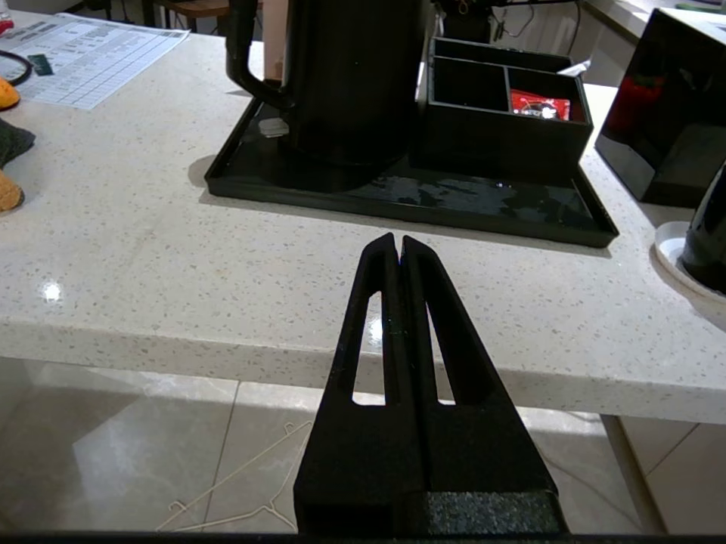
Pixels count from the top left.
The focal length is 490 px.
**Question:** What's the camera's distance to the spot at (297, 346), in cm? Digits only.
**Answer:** 30.5

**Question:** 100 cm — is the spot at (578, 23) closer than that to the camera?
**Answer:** nope

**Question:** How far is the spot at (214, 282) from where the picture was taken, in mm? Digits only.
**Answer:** 337

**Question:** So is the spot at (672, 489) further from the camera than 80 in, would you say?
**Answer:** nope

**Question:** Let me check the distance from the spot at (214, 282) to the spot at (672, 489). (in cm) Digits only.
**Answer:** 116.9

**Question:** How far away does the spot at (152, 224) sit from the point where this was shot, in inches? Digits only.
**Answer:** 14.9

